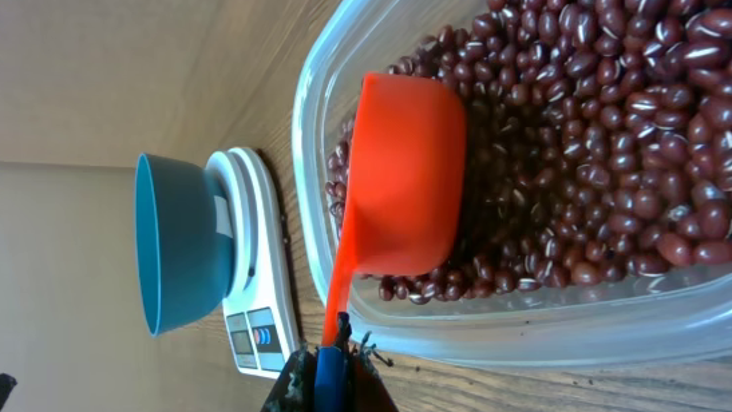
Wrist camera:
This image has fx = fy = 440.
Operator: I need to know which of pixel (x=471, y=170) and pixel (x=30, y=163) is farther from the camera. Use a full sentence.
Robot: Ranking pixel (x=471, y=170) and pixel (x=30, y=163) by depth, the farther comes out as pixel (x=30, y=163).
Operator: Estimate depth: pixel (x=645, y=145). Report lengths in centimetres. Use a full sentence.
Robot: From where the picture was taken, pixel (x=645, y=145) is about 11.4 cm away.
Operator: From where the camera is, is pixel (x=55, y=113) the more distant one compared to pixel (x=371, y=131)? True or false?
Robot: True
Operator: Is the distance from the camera to pixel (x=469, y=117) smaller than the distance from the camera to pixel (x=192, y=76)? True or false?
Robot: True
